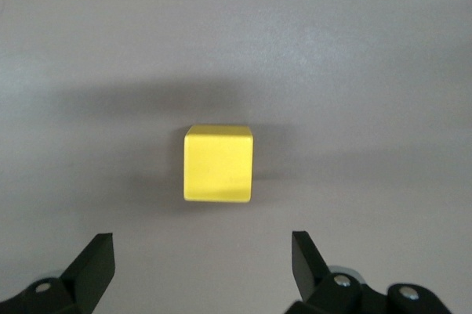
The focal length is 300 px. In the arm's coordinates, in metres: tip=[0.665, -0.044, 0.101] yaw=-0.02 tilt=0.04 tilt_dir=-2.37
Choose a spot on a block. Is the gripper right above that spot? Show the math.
Block: at (216, 164)
Where the gripper would land: (209, 195)
Error right in the picture ≈ 0.006 m
Error up in the picture ≈ 0.024 m
Picture right, in the arm's axes = (cos(yaw), sin(yaw)) = (cos(-0.02), sin(-0.02)) = (1.000, -0.020)
Picture up, in the arm's axes = (-sin(yaw), cos(yaw)) = (0.020, 1.000)
Move = error right · picture right + error up · picture up = 0.006 · (1.000, -0.020) + 0.024 · (0.020, 1.000) = (0.006, 0.024) m
Target = tip + move = (0.665, -0.044) + (0.006, 0.024) = (0.671, -0.020) m
Length of the move = √(0.006² + 0.024²) = 0.025 m
Lined up (within 0.02 m)? 0.025 ≥ 0.02, so no
